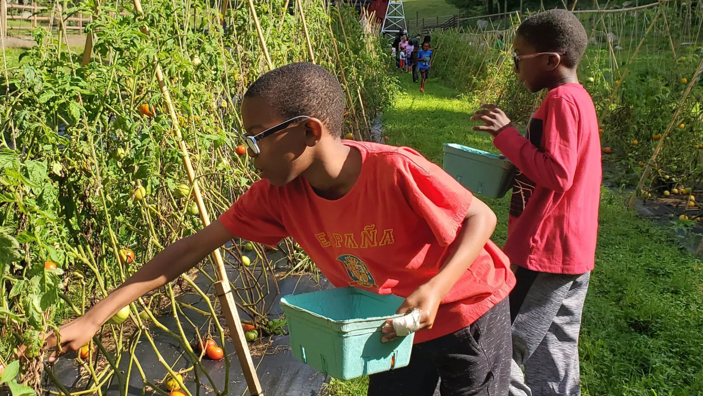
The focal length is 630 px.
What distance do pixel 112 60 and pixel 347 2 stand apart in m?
6.11

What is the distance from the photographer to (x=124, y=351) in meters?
2.71

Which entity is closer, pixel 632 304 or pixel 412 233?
pixel 412 233

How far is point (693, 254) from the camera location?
393cm

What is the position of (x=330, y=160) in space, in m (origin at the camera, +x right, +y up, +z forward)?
(-0.05, 0.09, 1.43)

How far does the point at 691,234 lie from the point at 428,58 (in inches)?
400

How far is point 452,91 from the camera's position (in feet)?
44.2

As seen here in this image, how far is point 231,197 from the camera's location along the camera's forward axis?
3.08 m

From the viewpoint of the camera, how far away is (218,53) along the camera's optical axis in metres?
2.98

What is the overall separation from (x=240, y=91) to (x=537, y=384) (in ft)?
7.70

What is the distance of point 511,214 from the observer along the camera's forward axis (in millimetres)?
2086

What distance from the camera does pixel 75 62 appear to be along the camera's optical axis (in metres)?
2.27

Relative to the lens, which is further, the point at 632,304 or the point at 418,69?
the point at 418,69

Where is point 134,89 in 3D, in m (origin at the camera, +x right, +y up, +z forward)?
(-0.69, 0.35, 2.00)

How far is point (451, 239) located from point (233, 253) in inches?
65.2

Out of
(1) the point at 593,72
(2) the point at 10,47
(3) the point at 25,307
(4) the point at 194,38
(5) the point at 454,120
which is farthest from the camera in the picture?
(5) the point at 454,120

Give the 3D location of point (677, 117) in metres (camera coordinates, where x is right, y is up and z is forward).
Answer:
(2.46, 0.60, 4.77)

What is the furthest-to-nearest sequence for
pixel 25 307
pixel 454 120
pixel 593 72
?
pixel 454 120 → pixel 593 72 → pixel 25 307

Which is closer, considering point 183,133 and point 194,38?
point 183,133

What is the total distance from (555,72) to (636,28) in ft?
14.7

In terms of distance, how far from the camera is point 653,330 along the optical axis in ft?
9.68

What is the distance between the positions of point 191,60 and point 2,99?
35.3 inches

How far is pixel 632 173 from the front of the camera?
18.6 ft
